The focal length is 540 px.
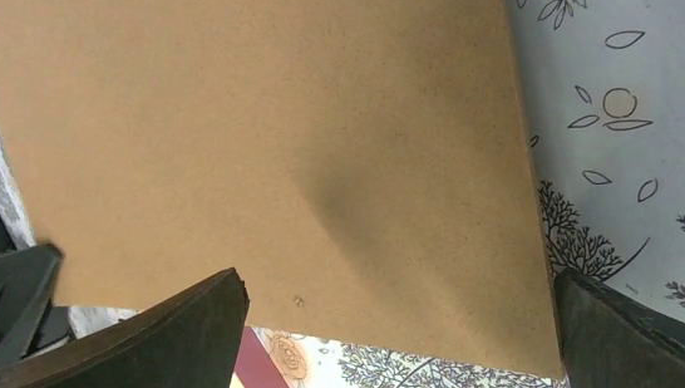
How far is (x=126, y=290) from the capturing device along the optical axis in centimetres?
28.9

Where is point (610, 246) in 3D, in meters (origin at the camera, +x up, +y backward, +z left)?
(-0.013, -0.132, -0.068)

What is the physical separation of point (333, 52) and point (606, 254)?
3.70 inches

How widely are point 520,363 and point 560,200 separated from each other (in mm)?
54

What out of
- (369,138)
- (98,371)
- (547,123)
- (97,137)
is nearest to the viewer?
(98,371)

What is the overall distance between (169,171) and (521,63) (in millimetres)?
153

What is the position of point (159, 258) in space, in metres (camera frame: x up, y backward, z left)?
(-0.030, -0.258, 0.083)

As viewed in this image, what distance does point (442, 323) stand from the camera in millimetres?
170

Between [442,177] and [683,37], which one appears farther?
[442,177]

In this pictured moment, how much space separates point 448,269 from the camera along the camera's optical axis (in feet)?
0.53

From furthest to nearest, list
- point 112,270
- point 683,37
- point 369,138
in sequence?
point 112,270 → point 369,138 → point 683,37

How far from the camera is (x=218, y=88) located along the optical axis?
196 mm

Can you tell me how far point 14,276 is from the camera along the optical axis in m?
0.32

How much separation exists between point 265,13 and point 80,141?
5.65 inches

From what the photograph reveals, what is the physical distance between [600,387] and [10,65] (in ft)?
1.00

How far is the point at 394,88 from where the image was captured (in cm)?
15.0

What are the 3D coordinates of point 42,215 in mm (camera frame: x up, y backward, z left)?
(-12, -323, 168)

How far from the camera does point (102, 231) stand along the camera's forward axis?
28.4 cm

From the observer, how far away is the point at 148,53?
8.45 inches

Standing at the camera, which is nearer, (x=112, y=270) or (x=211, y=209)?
(x=211, y=209)

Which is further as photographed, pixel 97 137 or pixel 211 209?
pixel 97 137

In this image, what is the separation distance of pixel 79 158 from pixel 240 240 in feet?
0.36

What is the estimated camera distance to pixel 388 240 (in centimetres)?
17.1
